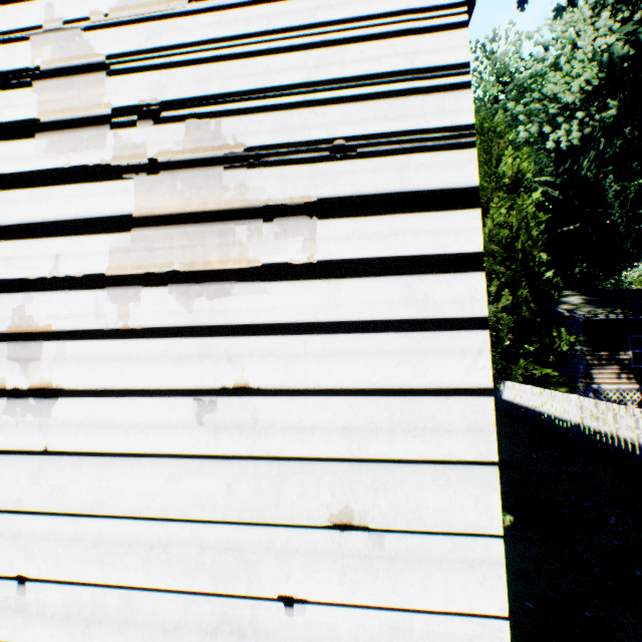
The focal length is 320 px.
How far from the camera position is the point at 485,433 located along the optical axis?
1076mm

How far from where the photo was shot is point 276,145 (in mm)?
1269

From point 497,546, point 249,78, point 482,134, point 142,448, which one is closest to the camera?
point 497,546

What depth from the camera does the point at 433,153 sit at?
119cm

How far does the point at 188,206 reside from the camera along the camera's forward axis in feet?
4.25

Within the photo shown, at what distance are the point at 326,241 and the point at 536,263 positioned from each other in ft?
58.2

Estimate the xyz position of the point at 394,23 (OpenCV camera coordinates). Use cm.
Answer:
(29, -116, 125)

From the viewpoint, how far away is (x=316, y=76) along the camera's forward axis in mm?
1274

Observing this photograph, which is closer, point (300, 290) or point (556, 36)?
point (300, 290)

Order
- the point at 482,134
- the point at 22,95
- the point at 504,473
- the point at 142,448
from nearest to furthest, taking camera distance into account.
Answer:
the point at 142,448 → the point at 22,95 → the point at 504,473 → the point at 482,134

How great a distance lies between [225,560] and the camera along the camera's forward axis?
115cm

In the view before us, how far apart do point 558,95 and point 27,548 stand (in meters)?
16.4

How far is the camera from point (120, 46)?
1409mm

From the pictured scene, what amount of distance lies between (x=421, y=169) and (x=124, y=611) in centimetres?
196

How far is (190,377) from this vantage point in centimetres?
123

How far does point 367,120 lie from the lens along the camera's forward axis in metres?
1.23

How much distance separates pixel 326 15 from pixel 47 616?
257 cm

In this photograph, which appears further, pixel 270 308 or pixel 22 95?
pixel 22 95

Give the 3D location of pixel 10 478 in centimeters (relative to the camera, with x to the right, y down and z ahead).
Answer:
(-124, 63, 129)

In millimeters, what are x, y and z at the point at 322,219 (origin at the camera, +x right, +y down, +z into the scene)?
(6, -386, 1217)

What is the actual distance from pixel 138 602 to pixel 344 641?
0.75 metres

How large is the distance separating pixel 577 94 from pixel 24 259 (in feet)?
53.0

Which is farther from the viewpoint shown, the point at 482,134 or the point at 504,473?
the point at 482,134
